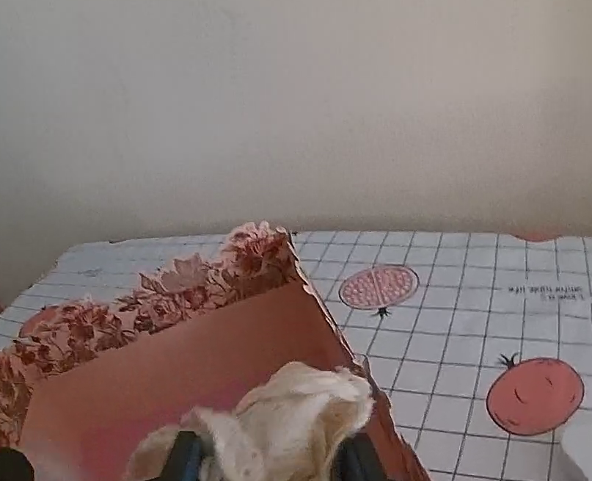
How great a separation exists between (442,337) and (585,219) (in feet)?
0.814

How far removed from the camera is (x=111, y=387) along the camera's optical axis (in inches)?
12.20

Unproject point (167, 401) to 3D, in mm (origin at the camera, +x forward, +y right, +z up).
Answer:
(326, -101, -124)

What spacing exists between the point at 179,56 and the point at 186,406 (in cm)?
42.1

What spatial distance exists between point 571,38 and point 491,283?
9.91 inches

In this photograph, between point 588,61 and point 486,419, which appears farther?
point 588,61

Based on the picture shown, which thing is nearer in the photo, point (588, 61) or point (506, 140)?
point (588, 61)

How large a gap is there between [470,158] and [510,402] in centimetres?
27.5

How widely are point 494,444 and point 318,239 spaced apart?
30.7 centimetres

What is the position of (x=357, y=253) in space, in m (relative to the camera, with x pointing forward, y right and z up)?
(0.451, 0.062, -0.013)

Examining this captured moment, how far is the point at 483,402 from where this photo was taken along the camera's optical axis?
265 mm

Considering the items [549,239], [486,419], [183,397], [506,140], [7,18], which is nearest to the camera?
[486,419]

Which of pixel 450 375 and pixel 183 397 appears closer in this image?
pixel 450 375

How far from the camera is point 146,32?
52.1 cm

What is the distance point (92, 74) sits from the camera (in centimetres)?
59.2

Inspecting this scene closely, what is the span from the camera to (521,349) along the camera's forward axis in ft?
0.958

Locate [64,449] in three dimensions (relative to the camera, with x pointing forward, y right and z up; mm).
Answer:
(289, -181, -156)

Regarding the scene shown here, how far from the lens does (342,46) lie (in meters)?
0.445

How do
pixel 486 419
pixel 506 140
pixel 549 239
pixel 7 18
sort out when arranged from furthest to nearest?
pixel 7 18, pixel 506 140, pixel 549 239, pixel 486 419

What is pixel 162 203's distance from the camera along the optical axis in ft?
2.243

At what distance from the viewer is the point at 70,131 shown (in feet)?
2.220

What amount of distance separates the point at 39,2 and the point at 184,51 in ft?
0.946

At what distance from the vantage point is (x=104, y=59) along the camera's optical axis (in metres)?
0.568
